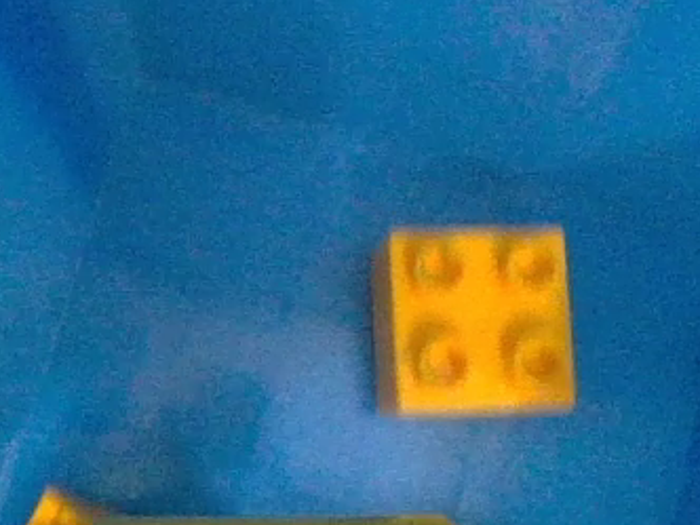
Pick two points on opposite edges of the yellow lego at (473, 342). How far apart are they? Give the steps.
Physical size ≈ 3.2 cm
Edge pixels: (469, 227), (477, 413)
Size in the image = √((477 − 469)² + (413 − 227)²) = 186 px
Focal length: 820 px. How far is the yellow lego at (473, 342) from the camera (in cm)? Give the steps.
Distance = focal length × physical size ÷ size in the image = 820 × 3.2 ÷ 186 = 14.1 cm
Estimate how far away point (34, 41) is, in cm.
11.0
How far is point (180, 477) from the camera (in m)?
0.15
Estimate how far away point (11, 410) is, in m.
0.15
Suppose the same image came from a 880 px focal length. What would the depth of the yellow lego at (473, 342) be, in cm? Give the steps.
Distance = focal length × physical size ÷ size in the image = 880 × 3.2 ÷ 186 = 15.1 cm
